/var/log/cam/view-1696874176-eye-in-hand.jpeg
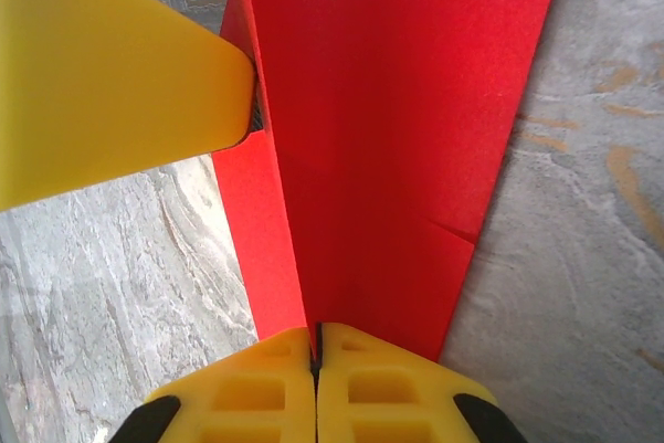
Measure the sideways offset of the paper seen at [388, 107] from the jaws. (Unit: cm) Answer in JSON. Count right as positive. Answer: {"right_cm": 1.5}
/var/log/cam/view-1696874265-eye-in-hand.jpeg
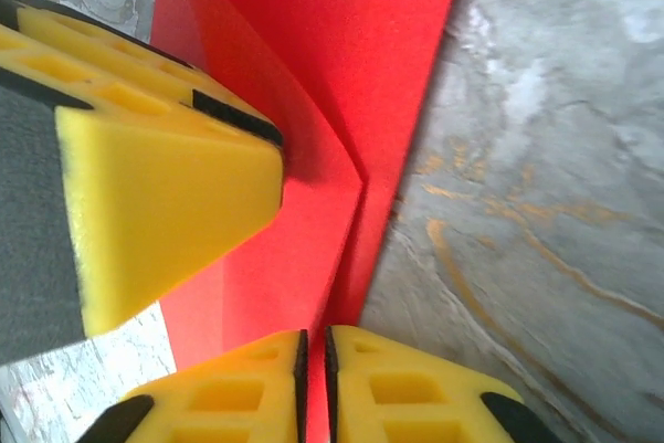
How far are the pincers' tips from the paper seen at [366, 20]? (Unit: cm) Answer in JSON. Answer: {"value_cm": 6.8}
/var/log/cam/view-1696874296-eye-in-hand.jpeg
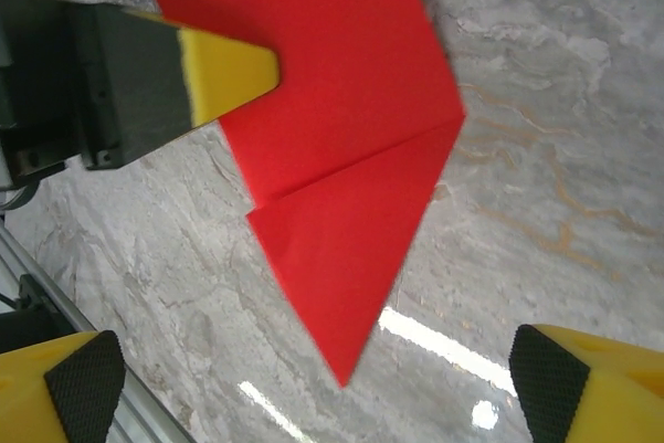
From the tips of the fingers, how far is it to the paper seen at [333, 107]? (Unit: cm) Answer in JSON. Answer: {"value_cm": 10.6}
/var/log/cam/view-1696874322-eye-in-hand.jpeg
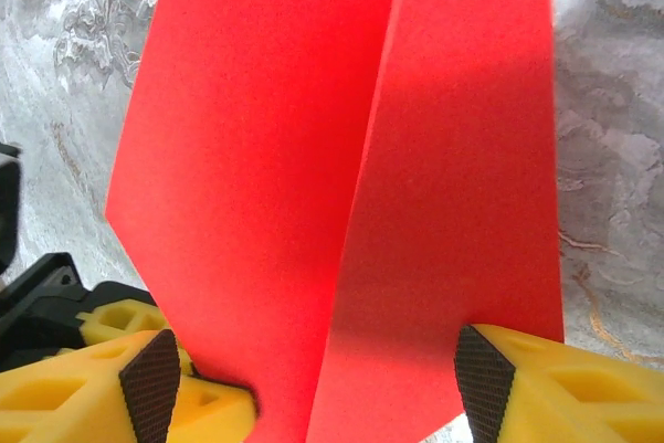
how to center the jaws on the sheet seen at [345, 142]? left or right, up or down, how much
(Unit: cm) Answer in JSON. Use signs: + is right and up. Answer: {"right_cm": 0.7, "up_cm": 3.7}
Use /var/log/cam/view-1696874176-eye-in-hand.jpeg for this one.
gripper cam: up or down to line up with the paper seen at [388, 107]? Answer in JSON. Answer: {"value": "up"}
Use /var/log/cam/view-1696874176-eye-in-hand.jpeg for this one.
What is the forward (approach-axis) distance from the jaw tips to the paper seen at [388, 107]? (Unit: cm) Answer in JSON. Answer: {"value_cm": 2.1}
